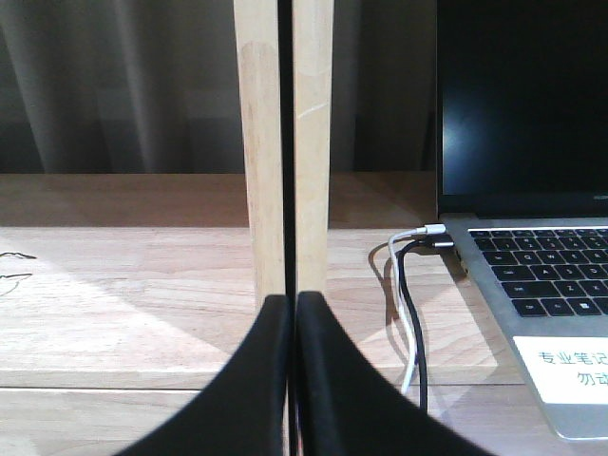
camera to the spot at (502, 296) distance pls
Around 34.1 centimetres
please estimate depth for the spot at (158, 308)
Around 35.1 centimetres
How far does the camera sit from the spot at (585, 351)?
Around 29.7 centimetres
